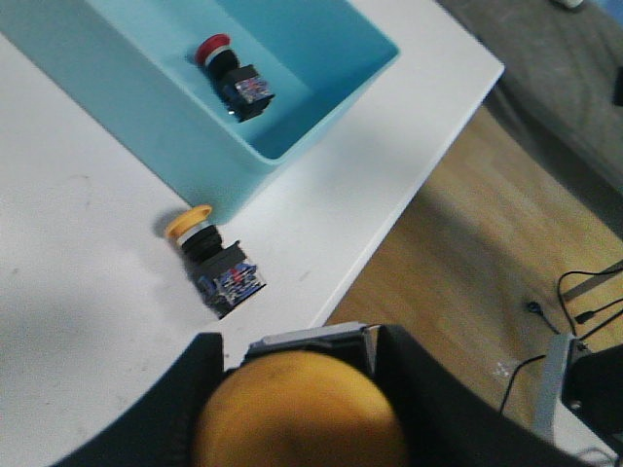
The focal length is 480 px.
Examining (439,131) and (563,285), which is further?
(563,285)

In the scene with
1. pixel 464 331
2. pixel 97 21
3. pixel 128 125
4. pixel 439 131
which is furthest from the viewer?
pixel 464 331

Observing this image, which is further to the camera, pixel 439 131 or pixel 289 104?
pixel 439 131

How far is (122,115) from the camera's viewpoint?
1.191 ft

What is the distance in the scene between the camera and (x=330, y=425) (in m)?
0.078

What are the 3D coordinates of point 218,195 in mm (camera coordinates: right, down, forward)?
(-70, -13, 358)

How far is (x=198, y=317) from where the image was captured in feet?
1.129

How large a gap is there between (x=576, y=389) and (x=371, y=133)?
326mm

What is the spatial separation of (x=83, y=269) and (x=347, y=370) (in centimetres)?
29.0

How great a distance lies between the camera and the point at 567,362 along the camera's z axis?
1.476 ft

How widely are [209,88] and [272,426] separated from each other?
43.0cm

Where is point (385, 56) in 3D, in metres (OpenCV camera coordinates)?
(0.074, -0.154, 0.476)

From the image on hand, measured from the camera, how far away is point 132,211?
1.192 feet

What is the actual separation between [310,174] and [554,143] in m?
0.641

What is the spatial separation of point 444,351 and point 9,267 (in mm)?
1423

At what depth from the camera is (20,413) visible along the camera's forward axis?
0.269 metres

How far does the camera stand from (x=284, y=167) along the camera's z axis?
1.281 ft

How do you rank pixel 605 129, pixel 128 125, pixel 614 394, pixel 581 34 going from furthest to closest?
pixel 581 34 > pixel 605 129 > pixel 614 394 > pixel 128 125

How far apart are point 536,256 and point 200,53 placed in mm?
1907

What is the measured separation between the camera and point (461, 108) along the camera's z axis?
696 mm

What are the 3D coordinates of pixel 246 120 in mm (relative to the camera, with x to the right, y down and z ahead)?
(-64, -90, 469)

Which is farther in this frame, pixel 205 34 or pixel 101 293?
pixel 205 34

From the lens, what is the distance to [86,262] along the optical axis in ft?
1.080
